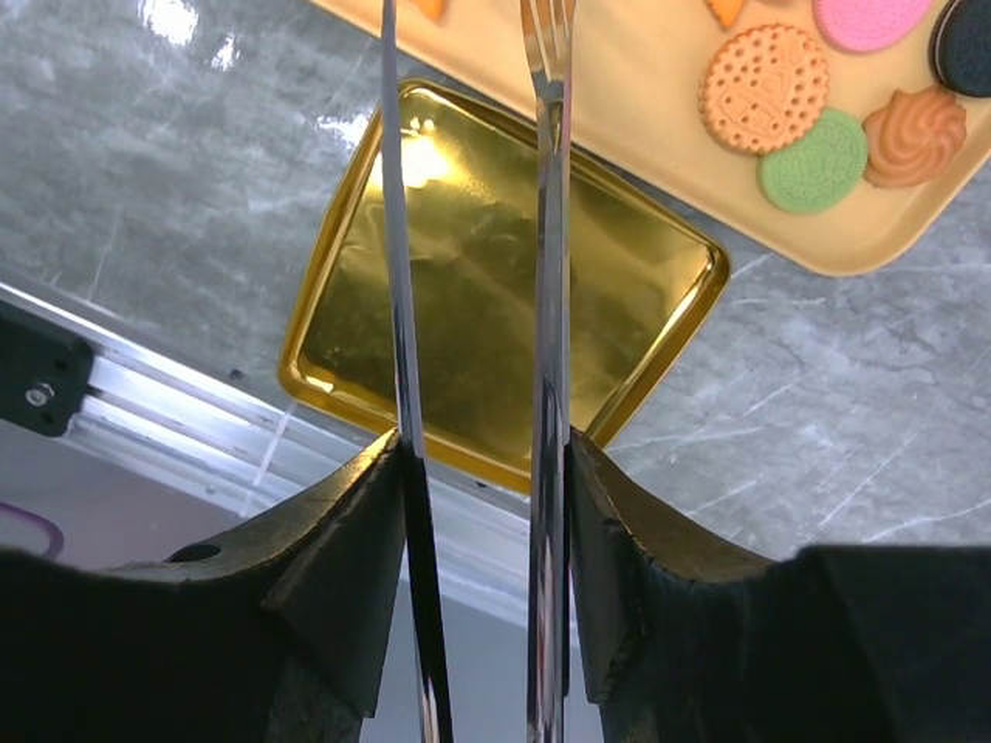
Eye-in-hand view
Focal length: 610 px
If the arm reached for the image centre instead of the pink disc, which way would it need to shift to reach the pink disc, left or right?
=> right
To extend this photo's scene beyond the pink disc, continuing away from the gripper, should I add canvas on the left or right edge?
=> right
